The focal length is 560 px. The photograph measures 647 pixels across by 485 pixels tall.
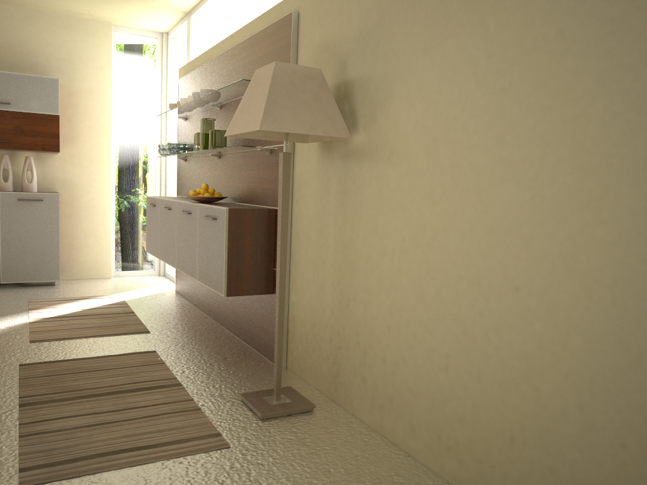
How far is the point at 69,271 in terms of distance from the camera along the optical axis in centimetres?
652

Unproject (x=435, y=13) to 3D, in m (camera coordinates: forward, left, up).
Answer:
(2.34, -0.46, 0.95)

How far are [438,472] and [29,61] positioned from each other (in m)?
6.04

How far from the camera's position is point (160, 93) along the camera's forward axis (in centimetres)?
690

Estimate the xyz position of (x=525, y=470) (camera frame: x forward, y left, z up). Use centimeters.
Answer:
(194, -70, -79)

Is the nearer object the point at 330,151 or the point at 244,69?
the point at 330,151

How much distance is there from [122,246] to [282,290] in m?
4.53

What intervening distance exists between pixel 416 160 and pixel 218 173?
262 centimetres

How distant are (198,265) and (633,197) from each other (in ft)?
10.1

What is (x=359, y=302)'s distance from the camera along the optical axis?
2878 millimetres

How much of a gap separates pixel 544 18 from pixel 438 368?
4.54 ft

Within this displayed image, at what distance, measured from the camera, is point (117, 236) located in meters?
6.85

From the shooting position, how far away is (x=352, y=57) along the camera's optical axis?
2907 millimetres

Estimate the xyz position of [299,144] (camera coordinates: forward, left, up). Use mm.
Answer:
(3461, 146, 603)

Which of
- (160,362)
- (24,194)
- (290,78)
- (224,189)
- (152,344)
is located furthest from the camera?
(24,194)

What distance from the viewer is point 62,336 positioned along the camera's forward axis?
13.8ft

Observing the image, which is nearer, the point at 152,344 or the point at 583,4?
the point at 583,4

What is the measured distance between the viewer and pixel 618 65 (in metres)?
1.63

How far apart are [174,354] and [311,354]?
3.60 ft

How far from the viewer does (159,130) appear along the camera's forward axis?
6.94m

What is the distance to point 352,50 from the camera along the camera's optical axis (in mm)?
2905

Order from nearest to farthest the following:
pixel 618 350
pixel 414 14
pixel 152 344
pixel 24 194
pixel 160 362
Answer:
pixel 618 350 < pixel 414 14 < pixel 160 362 < pixel 152 344 < pixel 24 194

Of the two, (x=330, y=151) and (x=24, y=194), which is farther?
(x=24, y=194)
